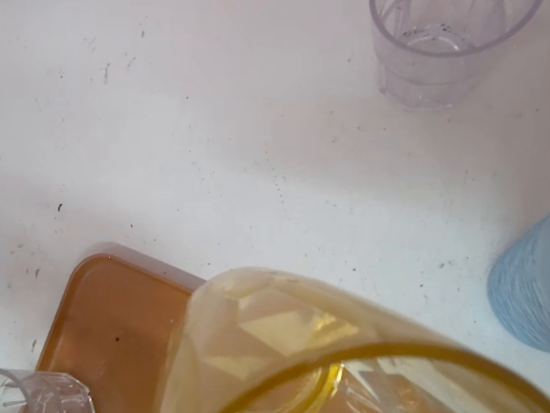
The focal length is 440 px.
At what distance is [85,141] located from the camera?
15.91 inches

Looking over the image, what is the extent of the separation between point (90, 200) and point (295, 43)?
224mm

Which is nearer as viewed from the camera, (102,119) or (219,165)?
(219,165)

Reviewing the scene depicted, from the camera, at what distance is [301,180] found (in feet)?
1.202

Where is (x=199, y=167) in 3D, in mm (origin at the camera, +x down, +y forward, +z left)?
(-32, 381, 68)

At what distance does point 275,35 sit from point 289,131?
85 millimetres

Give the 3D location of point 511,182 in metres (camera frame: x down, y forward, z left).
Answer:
(-0.014, 0.347, -0.147)

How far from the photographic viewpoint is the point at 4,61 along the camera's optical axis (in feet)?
1.461

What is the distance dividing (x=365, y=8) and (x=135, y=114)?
0.210 m

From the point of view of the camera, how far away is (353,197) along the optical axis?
1.175ft

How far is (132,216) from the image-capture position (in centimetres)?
37.8

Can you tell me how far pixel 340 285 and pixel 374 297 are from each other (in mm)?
23

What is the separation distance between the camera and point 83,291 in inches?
14.31

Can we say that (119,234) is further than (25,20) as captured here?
No

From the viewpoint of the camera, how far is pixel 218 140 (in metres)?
0.384

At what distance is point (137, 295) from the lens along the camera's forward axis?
14.06 inches

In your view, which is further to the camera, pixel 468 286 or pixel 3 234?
pixel 3 234
